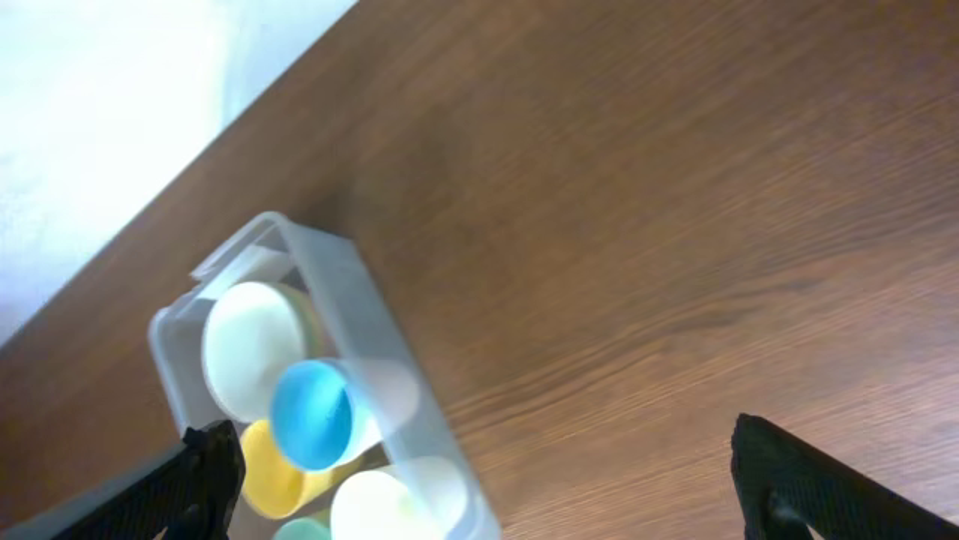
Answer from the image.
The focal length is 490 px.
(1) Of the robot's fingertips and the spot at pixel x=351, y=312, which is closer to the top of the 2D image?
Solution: the spot at pixel x=351, y=312
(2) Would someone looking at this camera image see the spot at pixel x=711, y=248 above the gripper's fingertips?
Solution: yes
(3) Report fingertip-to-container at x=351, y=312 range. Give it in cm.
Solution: roughly 30.3 cm
